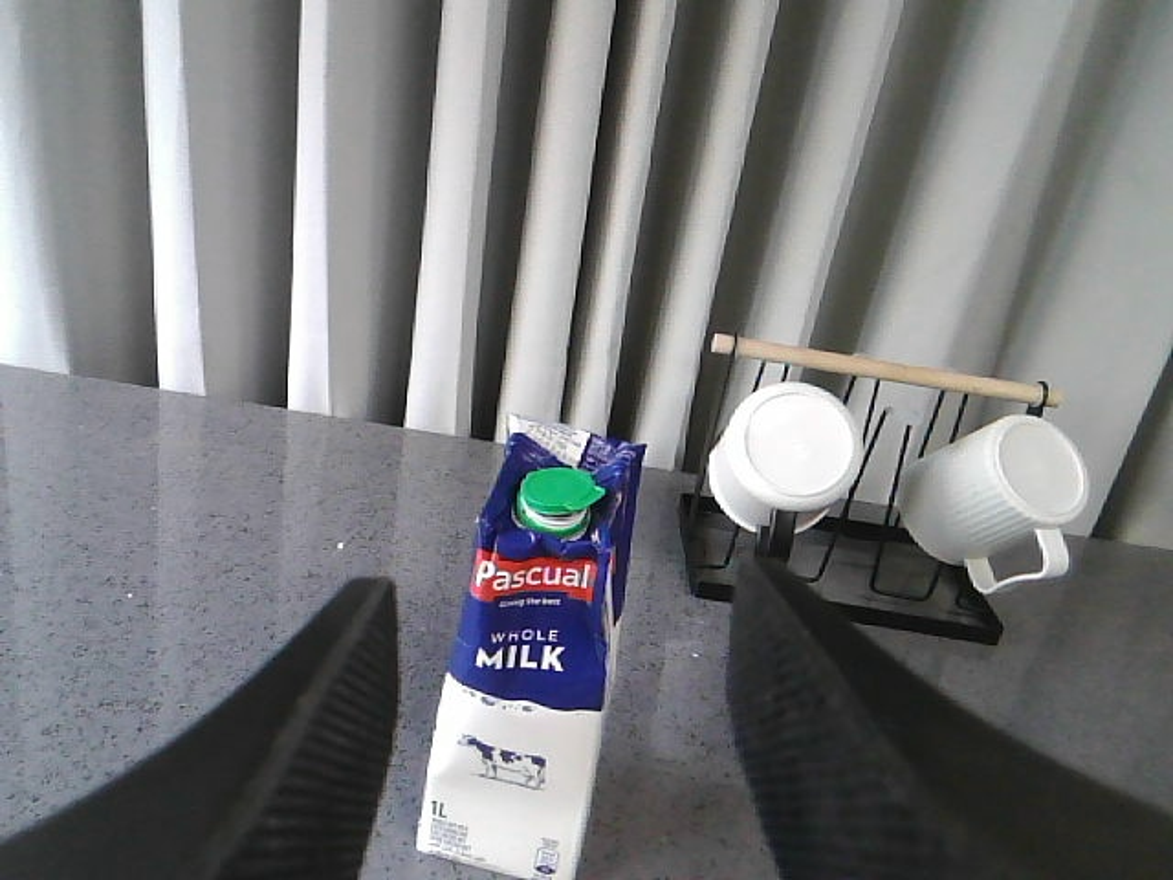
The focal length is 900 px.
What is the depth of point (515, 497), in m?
0.368
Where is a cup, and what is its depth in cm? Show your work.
Pixel: (1008, 484)
Edges: (924, 549), (1083, 469)
Span in pixels = √((1083 - 924)² + (549 - 469)²) = 178 px
True span ≈ 11.6 cm
Distance = focal length · true span / span in pixels = 900 · 11.6 / 178 = 58.7 cm
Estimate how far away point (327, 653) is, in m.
0.091
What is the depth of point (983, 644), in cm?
65.7
